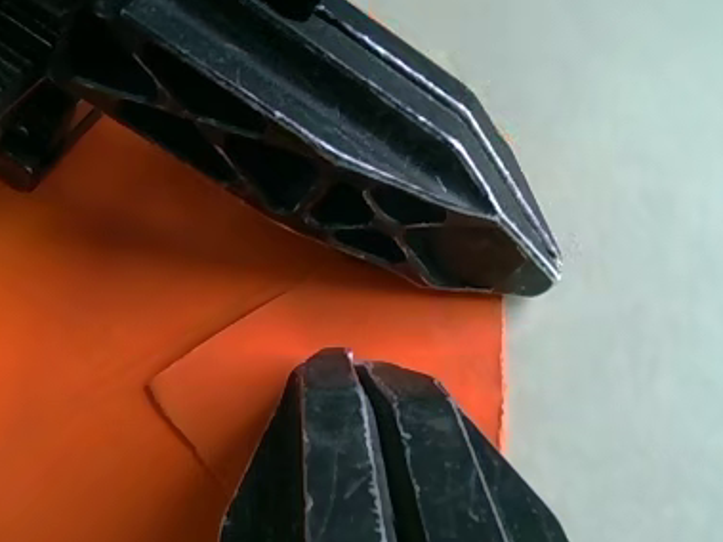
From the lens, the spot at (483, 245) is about 106 millimetres away.
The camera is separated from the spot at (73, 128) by 116 millimetres.
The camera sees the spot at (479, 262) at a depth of 109 millimetres.
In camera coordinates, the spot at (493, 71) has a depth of 144 millimetres.
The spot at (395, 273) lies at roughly 117 millimetres from the camera.
